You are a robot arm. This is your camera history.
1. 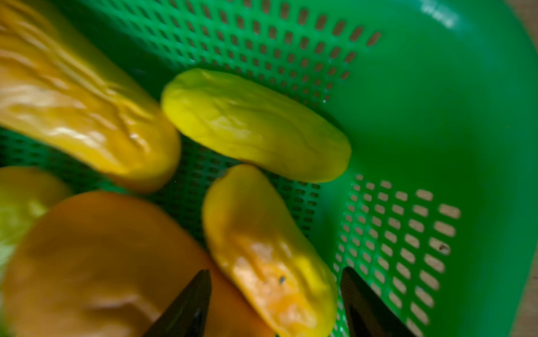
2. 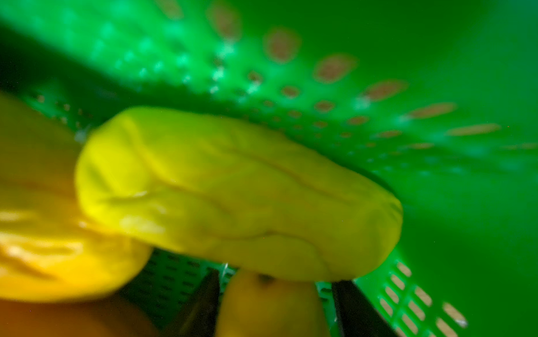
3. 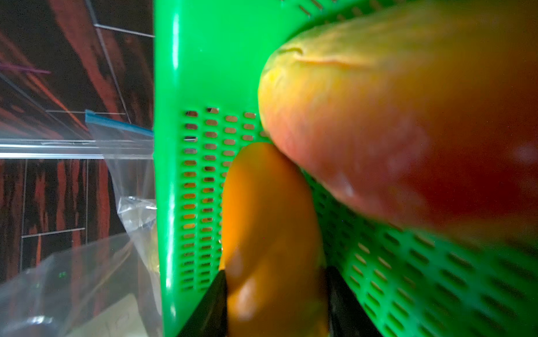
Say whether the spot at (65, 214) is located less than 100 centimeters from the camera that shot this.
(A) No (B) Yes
B

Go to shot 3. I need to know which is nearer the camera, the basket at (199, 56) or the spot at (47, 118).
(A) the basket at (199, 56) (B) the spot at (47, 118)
A

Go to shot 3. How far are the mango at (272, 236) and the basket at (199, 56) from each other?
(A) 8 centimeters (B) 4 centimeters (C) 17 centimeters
A

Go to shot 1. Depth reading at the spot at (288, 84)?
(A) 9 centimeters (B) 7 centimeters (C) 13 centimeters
C

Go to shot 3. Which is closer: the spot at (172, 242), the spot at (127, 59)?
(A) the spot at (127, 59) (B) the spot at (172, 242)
B

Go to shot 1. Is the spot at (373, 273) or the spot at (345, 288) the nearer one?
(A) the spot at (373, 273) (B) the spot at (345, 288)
B

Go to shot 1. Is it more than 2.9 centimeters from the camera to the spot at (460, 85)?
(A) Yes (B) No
A

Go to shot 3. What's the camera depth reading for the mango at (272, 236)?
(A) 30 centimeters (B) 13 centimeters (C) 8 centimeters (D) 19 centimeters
C

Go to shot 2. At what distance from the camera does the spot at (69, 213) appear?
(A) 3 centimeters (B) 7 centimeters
B

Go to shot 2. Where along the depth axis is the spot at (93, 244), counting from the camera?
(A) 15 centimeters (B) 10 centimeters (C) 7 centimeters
C

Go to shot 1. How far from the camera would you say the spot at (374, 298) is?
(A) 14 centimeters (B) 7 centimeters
B

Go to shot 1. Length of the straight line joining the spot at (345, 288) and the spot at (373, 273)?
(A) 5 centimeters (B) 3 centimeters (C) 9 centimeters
A

